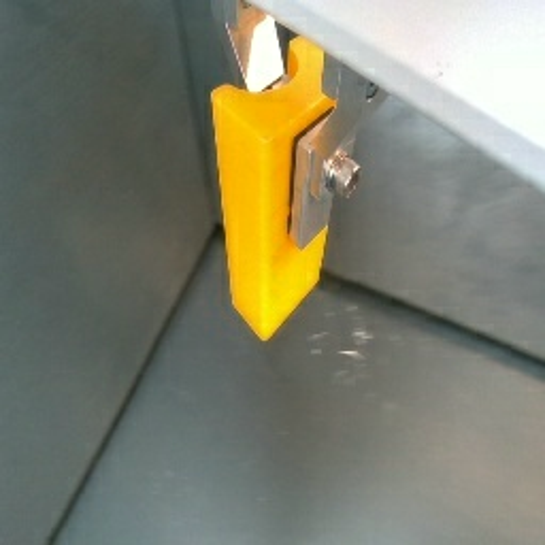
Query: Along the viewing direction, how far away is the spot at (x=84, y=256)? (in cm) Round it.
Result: 21
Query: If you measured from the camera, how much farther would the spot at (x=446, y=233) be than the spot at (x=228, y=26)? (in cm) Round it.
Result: 12
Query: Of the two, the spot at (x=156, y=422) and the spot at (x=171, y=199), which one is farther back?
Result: spot at (x=171, y=199)
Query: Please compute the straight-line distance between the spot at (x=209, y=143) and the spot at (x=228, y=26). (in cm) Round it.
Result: 18
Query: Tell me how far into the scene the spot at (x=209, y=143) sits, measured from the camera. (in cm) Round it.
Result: 28
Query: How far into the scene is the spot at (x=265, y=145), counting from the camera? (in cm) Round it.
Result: 11
